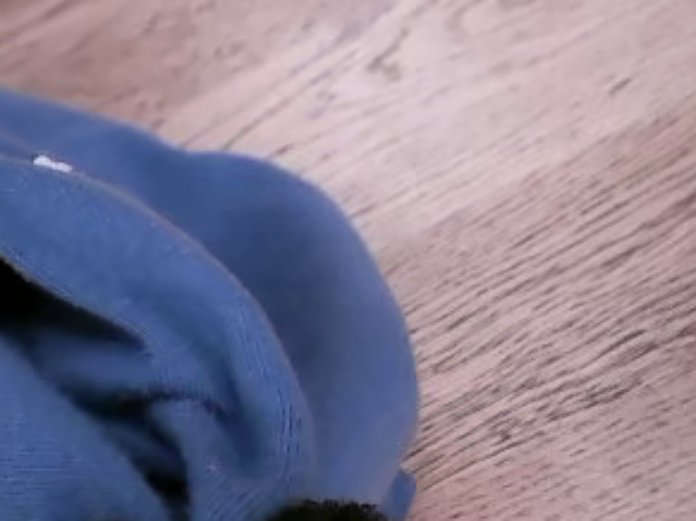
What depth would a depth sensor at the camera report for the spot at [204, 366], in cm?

13.3

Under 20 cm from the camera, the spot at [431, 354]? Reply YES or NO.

NO.

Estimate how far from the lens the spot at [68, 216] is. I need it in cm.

13.5

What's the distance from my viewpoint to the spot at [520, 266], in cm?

26.1

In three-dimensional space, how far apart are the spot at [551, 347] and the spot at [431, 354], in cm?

3.5

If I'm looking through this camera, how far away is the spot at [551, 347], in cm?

26.1

